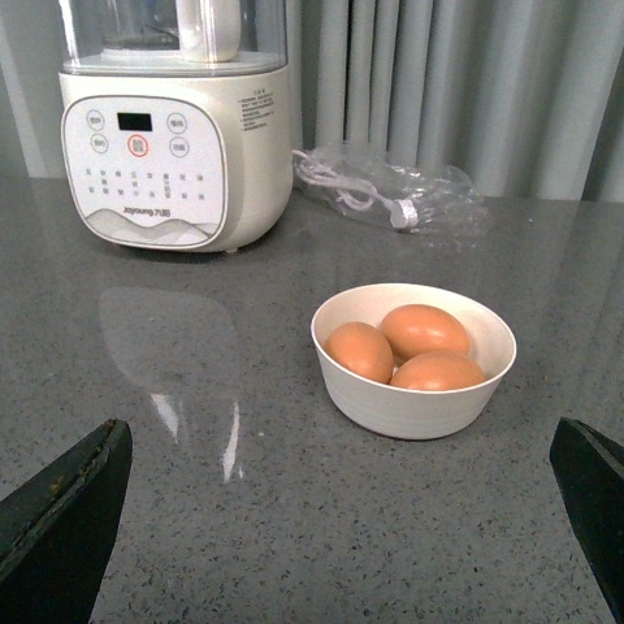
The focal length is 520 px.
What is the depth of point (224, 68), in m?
0.413
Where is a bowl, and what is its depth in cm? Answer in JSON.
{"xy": [397, 412], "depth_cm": 27.2}
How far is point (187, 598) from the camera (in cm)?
21.3
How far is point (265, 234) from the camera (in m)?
0.562
